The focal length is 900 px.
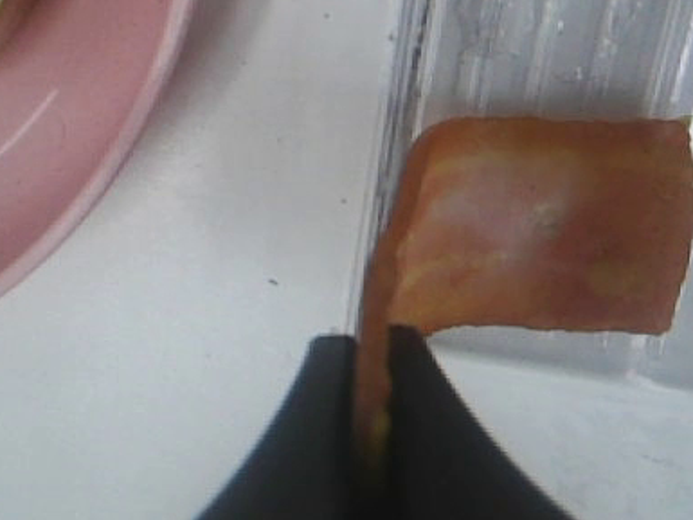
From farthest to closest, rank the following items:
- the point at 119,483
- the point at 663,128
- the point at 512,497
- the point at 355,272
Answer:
the point at 119,483 > the point at 355,272 > the point at 663,128 > the point at 512,497

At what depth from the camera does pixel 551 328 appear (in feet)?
0.585

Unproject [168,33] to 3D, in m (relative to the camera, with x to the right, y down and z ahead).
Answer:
(-0.028, -0.035, 0.138)

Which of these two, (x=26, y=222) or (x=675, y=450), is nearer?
(x=26, y=222)

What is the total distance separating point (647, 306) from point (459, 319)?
0.035 metres

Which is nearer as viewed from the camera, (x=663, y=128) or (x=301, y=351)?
(x=663, y=128)

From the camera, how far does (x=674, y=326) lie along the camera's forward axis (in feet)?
0.611

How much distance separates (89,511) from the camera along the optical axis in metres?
0.215

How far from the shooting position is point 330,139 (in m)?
0.176

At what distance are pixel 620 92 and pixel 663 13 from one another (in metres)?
0.016

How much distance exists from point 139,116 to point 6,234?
0.138 ft

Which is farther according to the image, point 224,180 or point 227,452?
point 227,452

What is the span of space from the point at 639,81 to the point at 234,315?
9.4cm

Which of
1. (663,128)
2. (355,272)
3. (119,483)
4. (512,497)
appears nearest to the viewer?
(512,497)

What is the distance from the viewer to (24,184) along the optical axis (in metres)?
0.172

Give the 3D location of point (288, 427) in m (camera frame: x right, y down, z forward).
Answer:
(-0.006, 0.017, 0.095)

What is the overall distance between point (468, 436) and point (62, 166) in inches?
4.17

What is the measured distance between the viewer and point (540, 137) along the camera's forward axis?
167mm

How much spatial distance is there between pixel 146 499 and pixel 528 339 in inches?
3.70

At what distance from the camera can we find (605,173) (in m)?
0.166

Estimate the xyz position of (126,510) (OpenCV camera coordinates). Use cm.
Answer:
(-5.0, 5.7, 21.4)

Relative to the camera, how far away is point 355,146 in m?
0.176

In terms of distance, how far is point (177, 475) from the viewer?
0.210 meters
